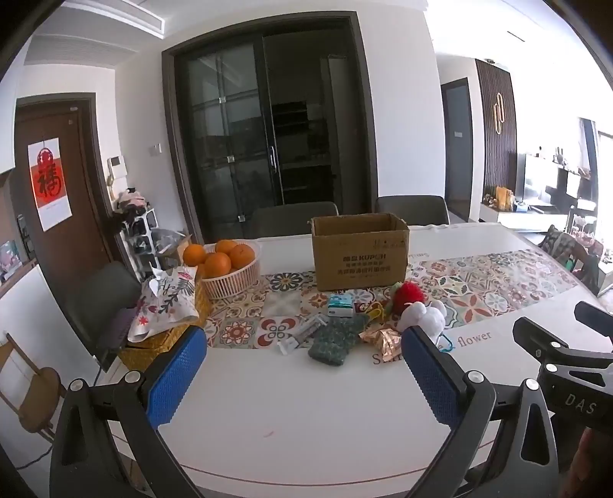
Query: From the camera's point of view, is the yellow woven box at [169, 337] more than 0.8 m away?
Result: No.
Query: Quick one: depth of pixel [218, 180]? Round it.
Result: 1.8 m.
Query: Is the distance from the camera to the plush at [423, 316] greater than the distance to pixel [449, 164]?
Result: No.
